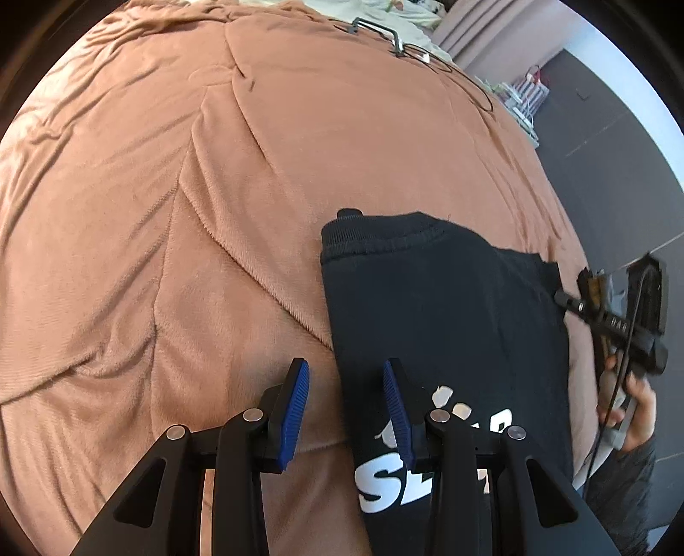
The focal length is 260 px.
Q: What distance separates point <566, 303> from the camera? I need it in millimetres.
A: 231 mm.
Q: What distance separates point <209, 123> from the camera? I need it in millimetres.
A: 155 mm.
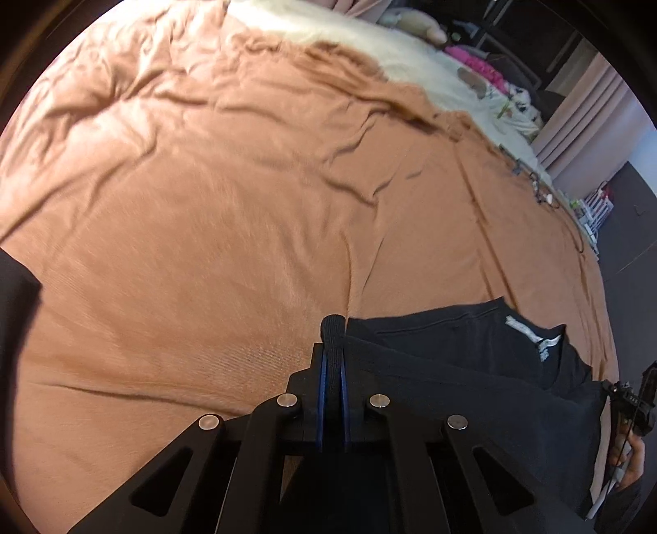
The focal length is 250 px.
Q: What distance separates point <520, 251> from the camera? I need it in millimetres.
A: 313 mm.
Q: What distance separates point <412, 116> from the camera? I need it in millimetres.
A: 323 mm.
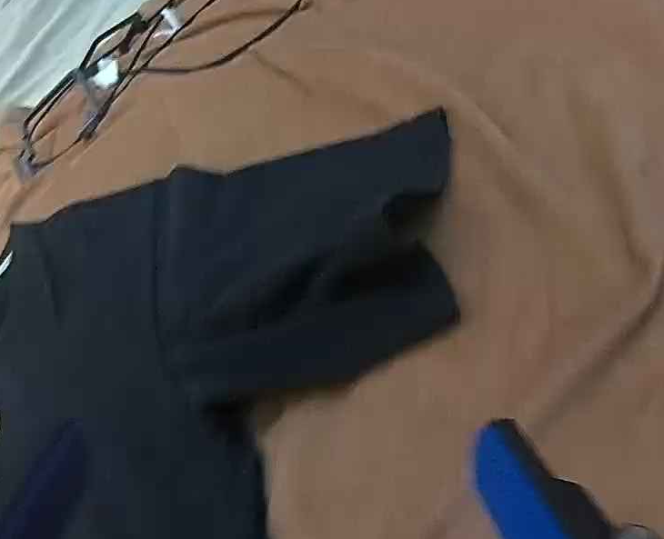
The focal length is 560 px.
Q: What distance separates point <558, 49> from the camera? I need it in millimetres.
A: 237 mm.
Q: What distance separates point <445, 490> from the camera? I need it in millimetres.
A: 172 mm.
